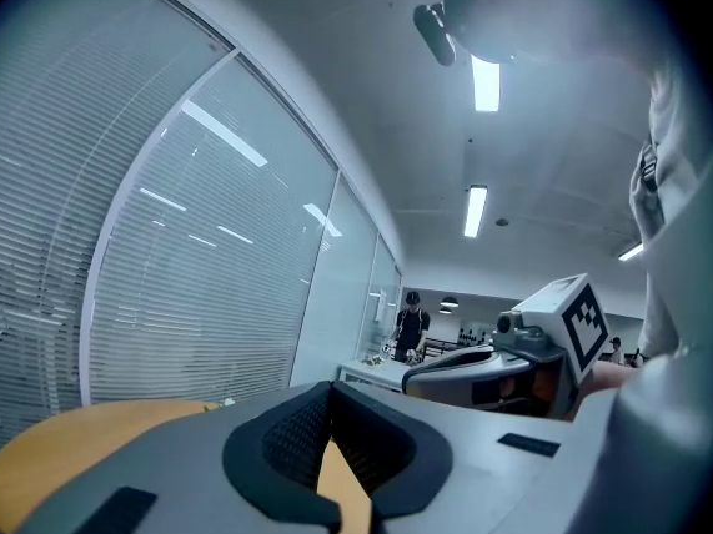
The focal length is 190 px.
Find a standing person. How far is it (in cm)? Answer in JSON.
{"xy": [412, 323], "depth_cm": 269.0}
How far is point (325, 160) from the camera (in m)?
1.357
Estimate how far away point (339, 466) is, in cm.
49.6
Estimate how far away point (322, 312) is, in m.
1.550
